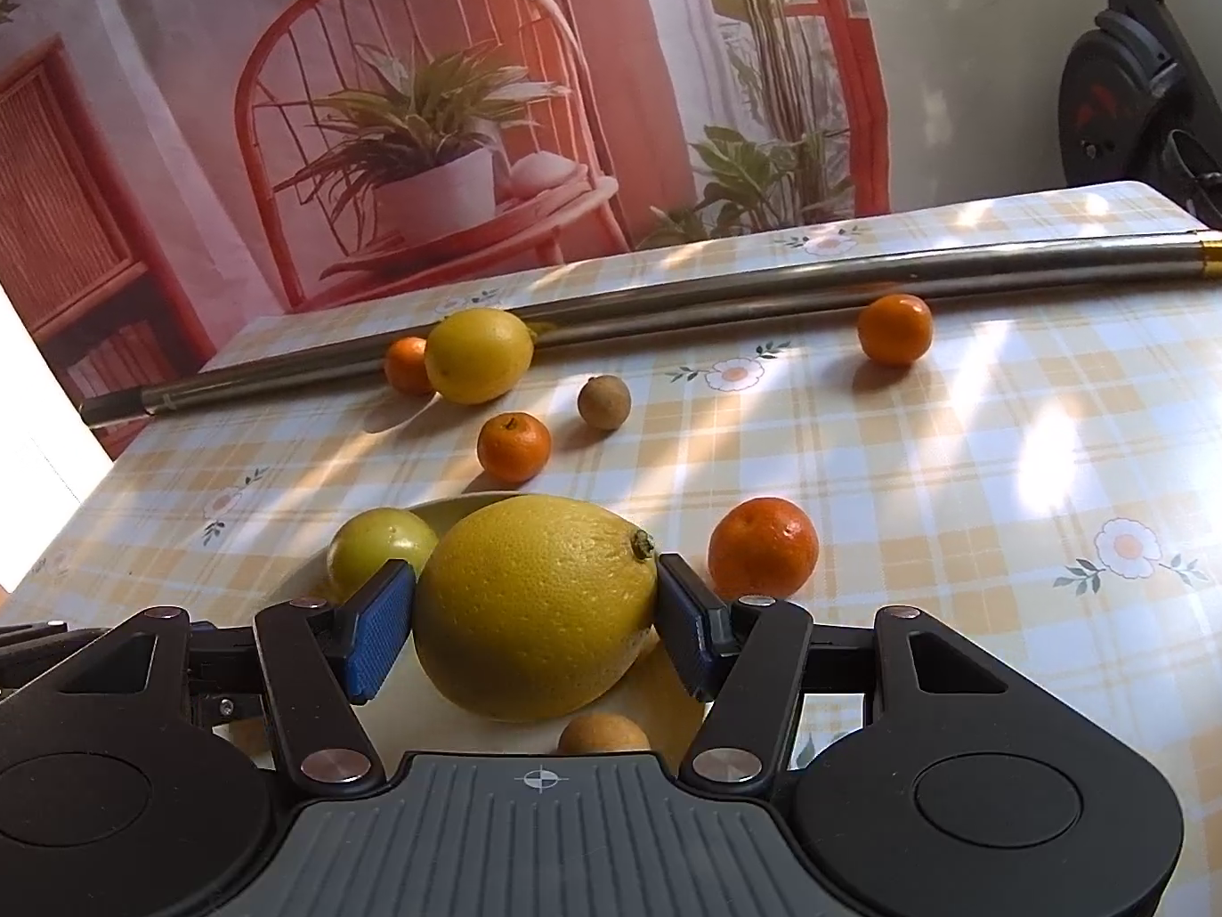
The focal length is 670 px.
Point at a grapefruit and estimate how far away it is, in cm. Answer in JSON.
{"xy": [531, 608], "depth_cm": 11.8}
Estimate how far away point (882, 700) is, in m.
0.065
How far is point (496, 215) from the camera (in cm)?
75.4
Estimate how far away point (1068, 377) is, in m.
0.245
